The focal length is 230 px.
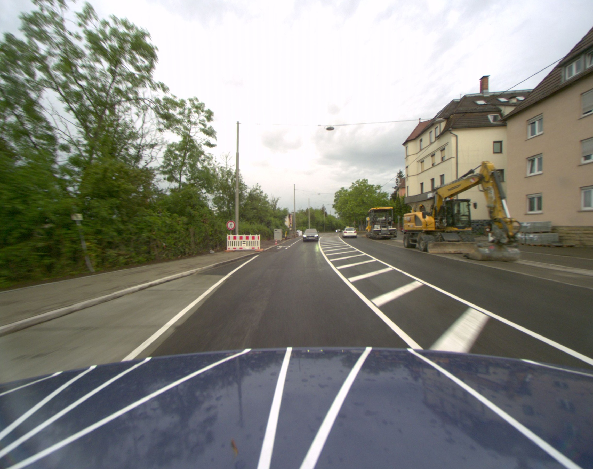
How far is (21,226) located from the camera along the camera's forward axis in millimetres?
5792

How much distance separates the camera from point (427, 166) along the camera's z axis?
33369 mm

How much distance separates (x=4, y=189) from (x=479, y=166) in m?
35.6

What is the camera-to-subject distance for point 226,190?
2334 centimetres

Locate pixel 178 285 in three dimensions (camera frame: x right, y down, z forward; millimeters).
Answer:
(-3642, 1563, 7119)

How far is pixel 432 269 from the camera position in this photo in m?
9.70

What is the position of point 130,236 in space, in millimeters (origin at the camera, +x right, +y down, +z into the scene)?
(-6552, 66, 9039)

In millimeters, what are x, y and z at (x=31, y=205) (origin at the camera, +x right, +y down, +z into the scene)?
(-7178, -773, 6125)

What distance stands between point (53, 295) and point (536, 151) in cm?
2690

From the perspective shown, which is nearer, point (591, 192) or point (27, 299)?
point (27, 299)

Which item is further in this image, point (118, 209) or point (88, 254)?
point (118, 209)

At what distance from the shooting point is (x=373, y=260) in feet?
39.8

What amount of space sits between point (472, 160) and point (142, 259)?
3276 centimetres

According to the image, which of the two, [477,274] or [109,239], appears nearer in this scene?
[109,239]

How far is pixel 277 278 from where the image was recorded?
25.9 feet

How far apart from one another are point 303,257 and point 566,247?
16048 mm

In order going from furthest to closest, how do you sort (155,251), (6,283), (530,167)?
(530,167), (155,251), (6,283)

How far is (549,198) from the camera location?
16.4 m

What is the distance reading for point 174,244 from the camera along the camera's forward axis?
35.5 feet

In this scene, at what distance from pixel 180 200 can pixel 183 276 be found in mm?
7085

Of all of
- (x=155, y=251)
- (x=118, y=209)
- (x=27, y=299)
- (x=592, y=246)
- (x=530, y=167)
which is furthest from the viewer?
(x=530, y=167)

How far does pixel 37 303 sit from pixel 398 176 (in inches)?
3401

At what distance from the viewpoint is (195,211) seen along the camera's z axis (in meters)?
13.2
